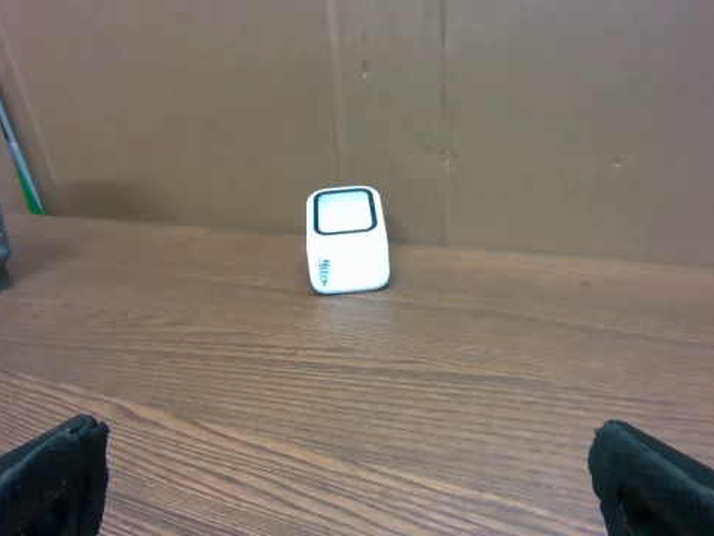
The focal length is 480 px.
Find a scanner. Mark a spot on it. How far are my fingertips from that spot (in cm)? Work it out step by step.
Where the fingertips would meet: at (360, 443), depth ~ 9.5 cm
Scanner: at (347, 240), depth ~ 52.8 cm
Ahead = object depth - fingertip depth = 52.8 - 9.5 = 43.3 cm
Right of the fingertips ~ -1.5 cm
Down from the fingertips ~ -6.3 cm
Distance = sqrt(ahead**2 + right**2 + down**2) = sqrt(43.3**2 + (-1.5)**2 + (-6.3)**2) = 43.8 cm
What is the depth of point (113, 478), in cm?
32.8
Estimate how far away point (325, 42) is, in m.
0.597
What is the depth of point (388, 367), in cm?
41.8
